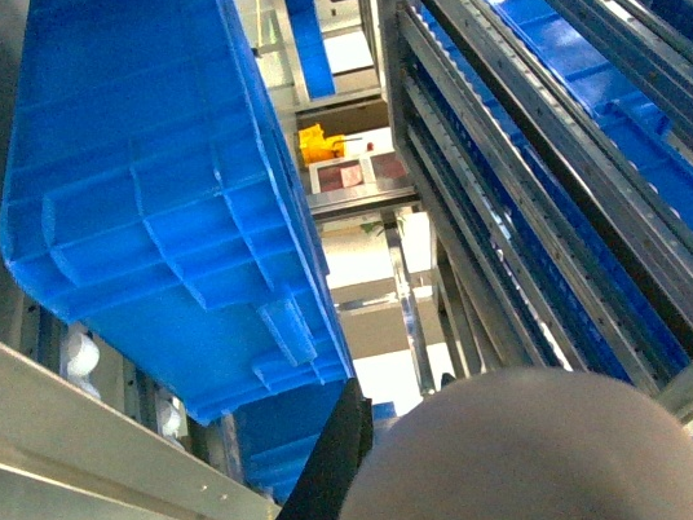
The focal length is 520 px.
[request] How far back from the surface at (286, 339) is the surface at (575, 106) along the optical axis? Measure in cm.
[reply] 22.3
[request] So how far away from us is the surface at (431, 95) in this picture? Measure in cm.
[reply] 116.9
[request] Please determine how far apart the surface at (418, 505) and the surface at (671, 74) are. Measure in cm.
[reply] 47.1
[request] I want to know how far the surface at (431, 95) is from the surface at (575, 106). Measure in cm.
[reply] 59.0
